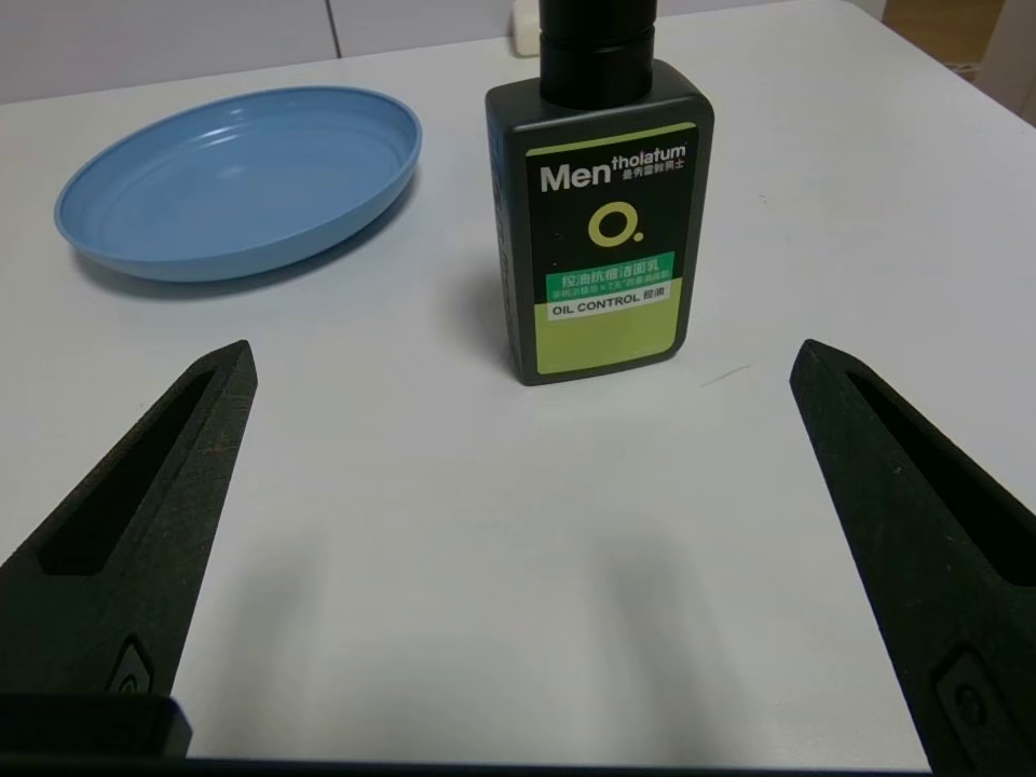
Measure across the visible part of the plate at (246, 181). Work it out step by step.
True size ≈ 19.6 cm
Opposite edges: (64, 237), (421, 135)
Apparent size = √((421 − 64)² + (237 − 135)²) = 371 px
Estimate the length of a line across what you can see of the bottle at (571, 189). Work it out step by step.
True size ≈ 6.5 cm
Opposite edges: (495, 196), (704, 177)
Apparent size = √((704 − 495)² + (196 − 177)²) = 210 px
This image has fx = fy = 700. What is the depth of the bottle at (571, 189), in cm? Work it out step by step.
Distance from the camera = focal length × true size ÷ apparent size = 700 × 6.5 ÷ 210 = 21.7 cm
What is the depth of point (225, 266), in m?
0.32
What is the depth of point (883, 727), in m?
0.17
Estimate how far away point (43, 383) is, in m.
0.30
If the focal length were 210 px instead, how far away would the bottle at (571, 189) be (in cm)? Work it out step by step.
Distance from the camera = focal length × true size ÷ apparent size = 210 × 6.5 ÷ 210 = 6.5 cm
